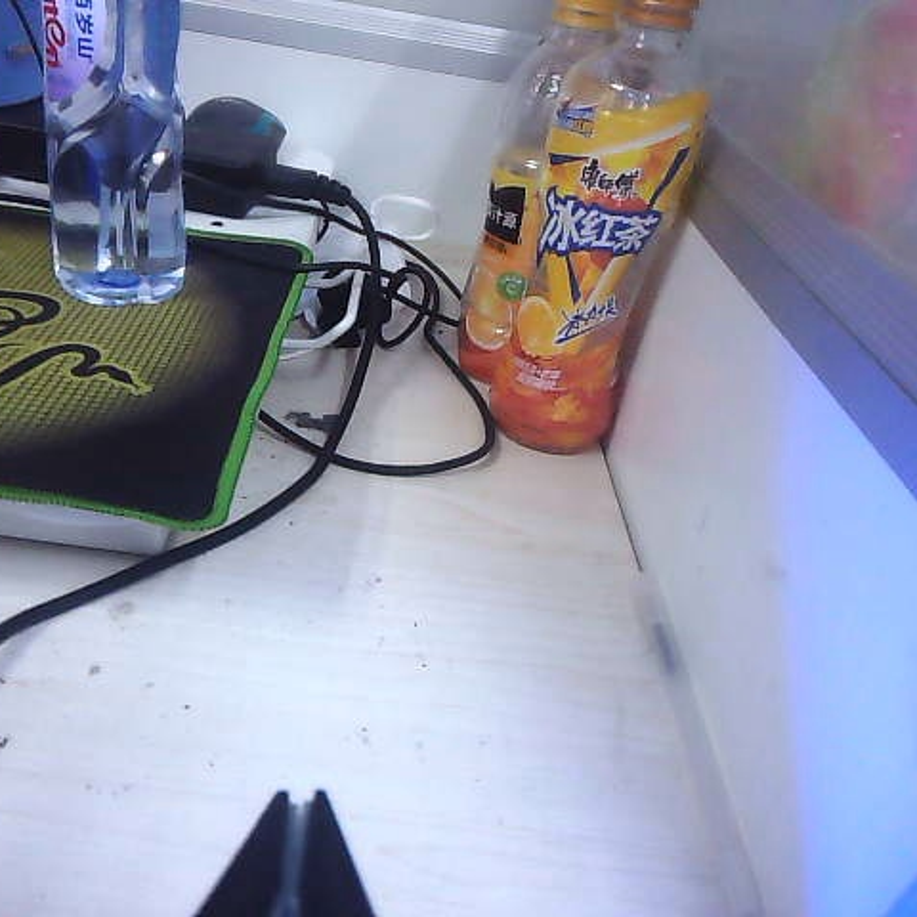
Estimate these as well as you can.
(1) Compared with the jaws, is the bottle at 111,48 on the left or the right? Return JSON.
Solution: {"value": "left"}
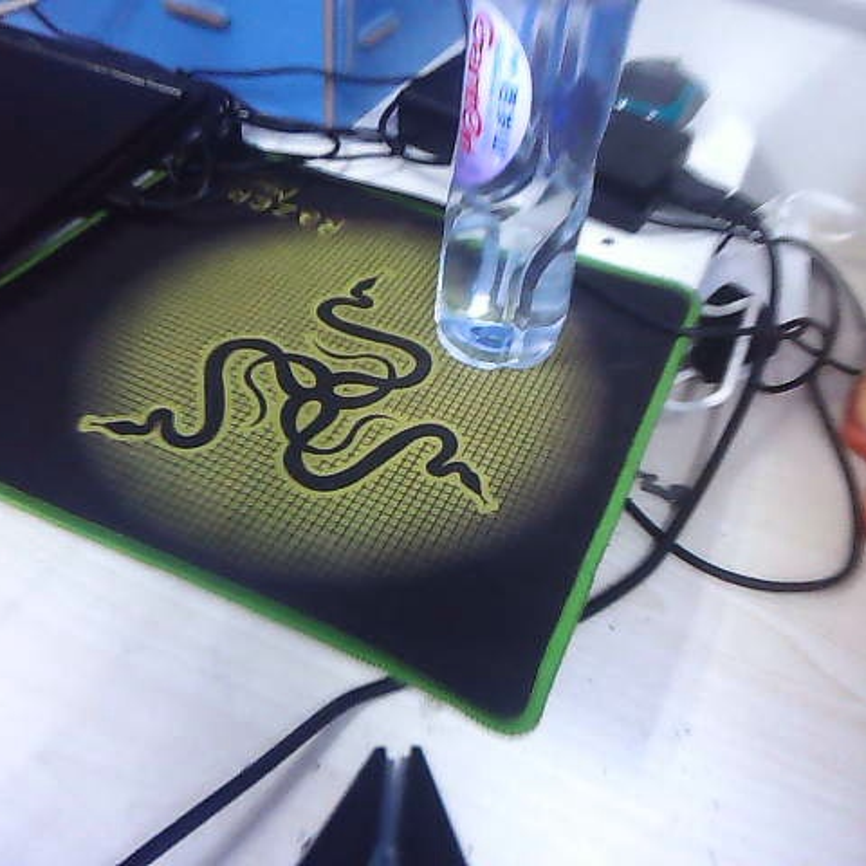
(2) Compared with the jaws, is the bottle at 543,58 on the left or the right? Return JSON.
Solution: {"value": "right"}
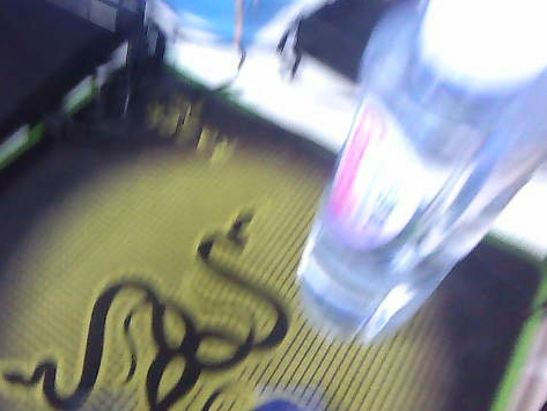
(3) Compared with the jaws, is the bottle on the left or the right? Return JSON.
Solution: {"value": "right"}
